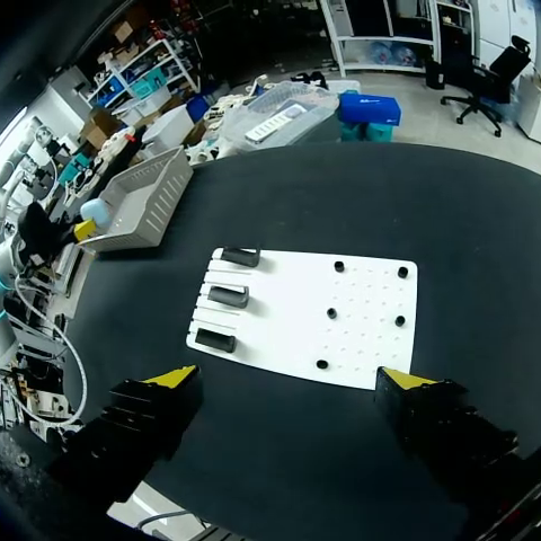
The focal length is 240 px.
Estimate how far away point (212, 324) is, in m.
0.319
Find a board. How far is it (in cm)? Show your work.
Location: (308, 310)
Edge pixels: (296, 377), (309, 252)
Size in the image = √((309 - 296)² + (377 - 252)²) = 126 px
Real size ≈ 16.0 cm
Depth = focal length · real size / size in the image = 240 · 16.0 / 126 = 30.5 cm
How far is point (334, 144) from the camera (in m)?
0.406
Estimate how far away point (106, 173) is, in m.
0.868
